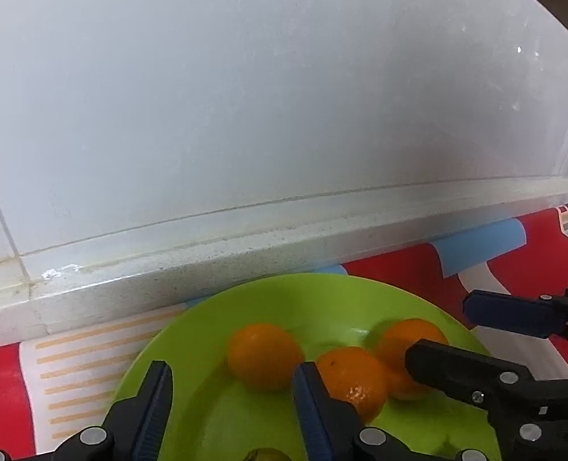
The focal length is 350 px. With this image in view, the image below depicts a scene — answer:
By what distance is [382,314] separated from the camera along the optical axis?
19.8 centimetres

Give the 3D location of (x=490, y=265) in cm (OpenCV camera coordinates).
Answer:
(18.7, 2.4, 27.7)

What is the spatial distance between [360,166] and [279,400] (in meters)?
0.144

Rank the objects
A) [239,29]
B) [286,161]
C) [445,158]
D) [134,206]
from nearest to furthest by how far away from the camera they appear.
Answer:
[239,29] → [134,206] → [286,161] → [445,158]

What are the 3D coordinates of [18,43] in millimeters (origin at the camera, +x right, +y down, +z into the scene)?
(-97, -79, 93)

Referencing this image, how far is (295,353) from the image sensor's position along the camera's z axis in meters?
0.159

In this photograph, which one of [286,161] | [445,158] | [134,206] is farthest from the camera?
[445,158]

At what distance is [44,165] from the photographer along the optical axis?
0.127 meters

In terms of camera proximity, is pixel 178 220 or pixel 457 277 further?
pixel 457 277

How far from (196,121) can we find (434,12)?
0.513 ft

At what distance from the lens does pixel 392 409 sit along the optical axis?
0.159m

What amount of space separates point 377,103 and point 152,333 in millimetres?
181

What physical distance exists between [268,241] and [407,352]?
0.101 metres

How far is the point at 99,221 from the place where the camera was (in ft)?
0.515

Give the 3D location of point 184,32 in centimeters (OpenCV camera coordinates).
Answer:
(-3.7, -8.4, 12.6)

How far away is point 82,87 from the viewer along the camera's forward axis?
0.388ft

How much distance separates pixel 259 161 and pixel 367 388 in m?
0.122

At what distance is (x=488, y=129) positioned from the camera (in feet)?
0.824

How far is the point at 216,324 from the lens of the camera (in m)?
0.175

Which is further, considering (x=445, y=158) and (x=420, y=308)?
(x=445, y=158)

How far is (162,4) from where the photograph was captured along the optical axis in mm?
114

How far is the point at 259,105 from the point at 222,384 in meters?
0.136

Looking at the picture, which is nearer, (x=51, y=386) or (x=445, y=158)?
(x=51, y=386)
